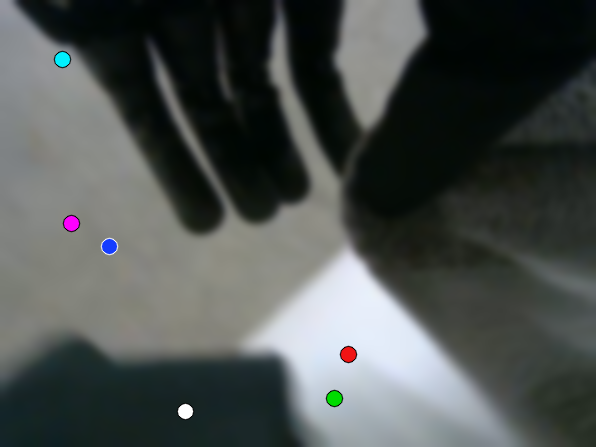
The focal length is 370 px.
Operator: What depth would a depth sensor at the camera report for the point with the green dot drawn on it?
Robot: About 316 mm from the camera.
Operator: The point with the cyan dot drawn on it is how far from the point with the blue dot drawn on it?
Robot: About 268 mm apart.
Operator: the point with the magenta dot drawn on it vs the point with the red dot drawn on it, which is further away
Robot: The point with the magenta dot drawn on it is the more distant one.
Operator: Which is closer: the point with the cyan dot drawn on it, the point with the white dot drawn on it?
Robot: It looks like the point with the white dot drawn on it is nearer.
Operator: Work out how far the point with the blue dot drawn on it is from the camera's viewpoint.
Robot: Roughly 520 mm.
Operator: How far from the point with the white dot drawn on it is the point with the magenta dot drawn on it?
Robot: The distance is about 410 mm.
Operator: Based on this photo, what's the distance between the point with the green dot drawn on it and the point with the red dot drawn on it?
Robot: Somewhere around 50 mm.
